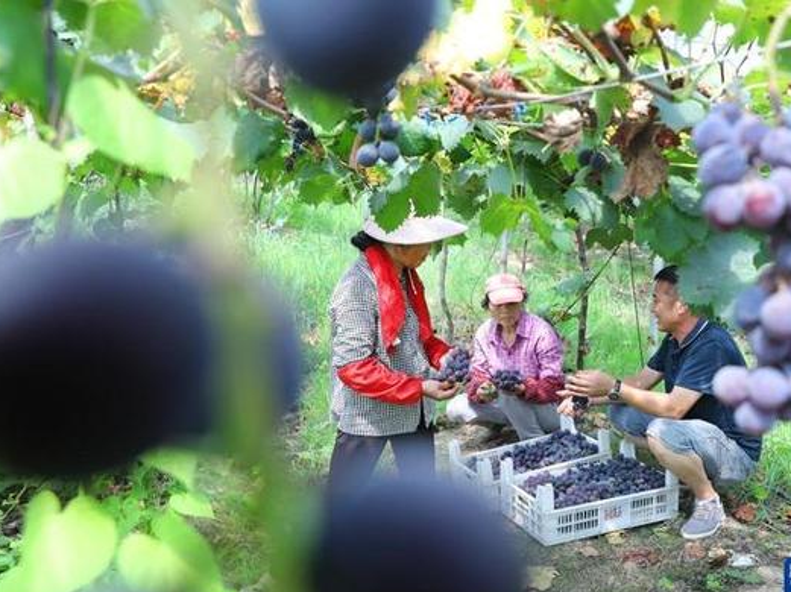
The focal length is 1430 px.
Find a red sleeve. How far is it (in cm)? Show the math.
Pixel: (381, 381)
Edges: (339, 369), (422, 395)
Span in the image = √((422 − 339)² + (395 − 369)²) = 87 px
Actual span ≈ 29.4 cm
Depth = focal length × actual span / span in the image = 1430 × 29.4 / 87 = 483.2 cm
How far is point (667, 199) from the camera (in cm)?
308.8
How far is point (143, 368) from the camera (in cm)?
204.3
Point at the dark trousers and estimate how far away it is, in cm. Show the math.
Pixel: (369, 451)
Edges: (331, 465), (433, 447)
Span in the image = √((433 − 331)² + (465 − 447)²) = 104 px
Actual span ≈ 34.8 cm
Depth = focal length × actual span / span in the image = 1430 × 34.8 / 104 = 478.5 cm
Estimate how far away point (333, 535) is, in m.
2.06
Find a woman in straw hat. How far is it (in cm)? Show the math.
Pixel: (384, 352)
Edges: (360, 483), (397, 228)
Span in the image = √((397 − 360)² + (483 − 228)²) = 258 px
Actual span ≈ 87.4 cm
Depth = focal length × actual span / span in the image = 1430 × 87.4 / 258 = 484.4 cm
